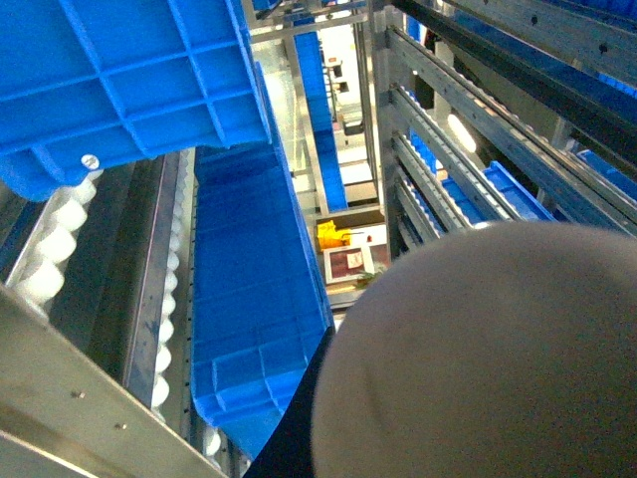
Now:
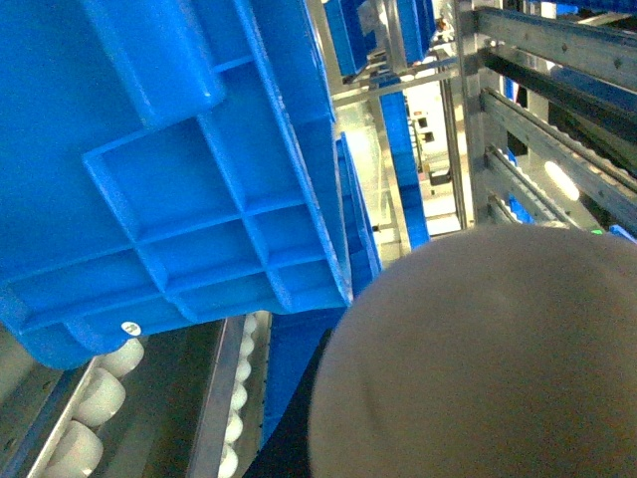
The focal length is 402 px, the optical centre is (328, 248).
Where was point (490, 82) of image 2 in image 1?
[394, 19]
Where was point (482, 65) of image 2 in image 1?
[388, 3]
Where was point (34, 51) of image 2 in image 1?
out of view
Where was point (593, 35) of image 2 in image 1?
out of view
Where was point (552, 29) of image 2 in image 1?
out of view
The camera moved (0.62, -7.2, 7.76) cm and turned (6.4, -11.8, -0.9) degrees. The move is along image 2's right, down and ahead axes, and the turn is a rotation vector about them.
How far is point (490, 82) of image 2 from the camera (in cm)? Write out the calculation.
Match in image 1: (394, 19)
Lens distortion: small
Corrected for the turn = (394, 19) rotated by (-6.4, 11.8, 0.9) degrees = (480, 66)
Parallax in y = 66 - 82 = -16 px
Pixels from centre = 66 - 248 = -182 px
Depth = (focal length * move down - pixels from centre * move ahead) / parallax = (402 * (-7.2) - (-182) * 7.76) / (-16) = (-2894.4 - (-1412.32)) / (-16) = -1482.08 / (-16) = 92.6 cm
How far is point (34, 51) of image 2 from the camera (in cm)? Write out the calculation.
Match in image 1: out of view, so can't triangulate
Depth: about 12.4 cm
